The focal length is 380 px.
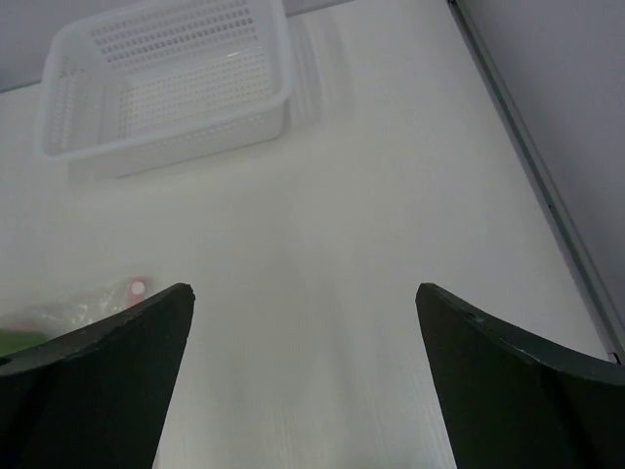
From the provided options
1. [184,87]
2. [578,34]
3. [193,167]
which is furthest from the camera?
[184,87]

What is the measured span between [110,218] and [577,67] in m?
0.61

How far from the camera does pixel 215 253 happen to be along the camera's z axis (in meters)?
0.50

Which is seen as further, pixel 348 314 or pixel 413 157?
pixel 413 157

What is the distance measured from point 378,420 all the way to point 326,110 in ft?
1.35

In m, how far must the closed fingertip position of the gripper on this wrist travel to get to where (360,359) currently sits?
0.29

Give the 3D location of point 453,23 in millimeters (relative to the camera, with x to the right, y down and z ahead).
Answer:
(220, -332, 589)

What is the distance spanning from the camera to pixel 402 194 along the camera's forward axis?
19.10 inches

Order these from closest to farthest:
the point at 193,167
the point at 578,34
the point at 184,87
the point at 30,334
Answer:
1. the point at 578,34
2. the point at 30,334
3. the point at 193,167
4. the point at 184,87

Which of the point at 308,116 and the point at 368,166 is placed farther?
the point at 308,116

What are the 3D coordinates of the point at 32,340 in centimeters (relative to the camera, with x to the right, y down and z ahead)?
(-33.9, 12.4, 45.8)

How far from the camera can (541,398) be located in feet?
0.23

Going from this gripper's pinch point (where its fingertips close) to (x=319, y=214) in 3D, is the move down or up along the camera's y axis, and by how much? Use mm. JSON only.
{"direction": "up", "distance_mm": 50}

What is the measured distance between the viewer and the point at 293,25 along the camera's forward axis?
0.65m

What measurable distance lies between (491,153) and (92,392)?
1.682 ft

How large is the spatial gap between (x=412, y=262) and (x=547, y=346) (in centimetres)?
36.7

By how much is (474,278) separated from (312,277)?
0.605ft

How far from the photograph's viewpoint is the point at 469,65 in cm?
55.1

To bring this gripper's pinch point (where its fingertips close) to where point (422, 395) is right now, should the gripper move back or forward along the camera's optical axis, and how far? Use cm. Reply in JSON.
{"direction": "forward", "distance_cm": 24.2}

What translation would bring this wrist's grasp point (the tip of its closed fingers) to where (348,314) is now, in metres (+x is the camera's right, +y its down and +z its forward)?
(0.045, 0.067, 0.288)

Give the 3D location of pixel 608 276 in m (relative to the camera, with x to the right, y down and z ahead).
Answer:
(0.321, 0.041, 0.409)

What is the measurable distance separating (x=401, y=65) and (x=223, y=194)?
1.077ft

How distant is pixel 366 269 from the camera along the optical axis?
45.5cm

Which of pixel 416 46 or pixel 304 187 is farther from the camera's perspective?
pixel 416 46

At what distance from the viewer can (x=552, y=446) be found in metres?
0.07

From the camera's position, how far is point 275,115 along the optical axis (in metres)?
0.49

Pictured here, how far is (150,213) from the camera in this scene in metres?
0.54
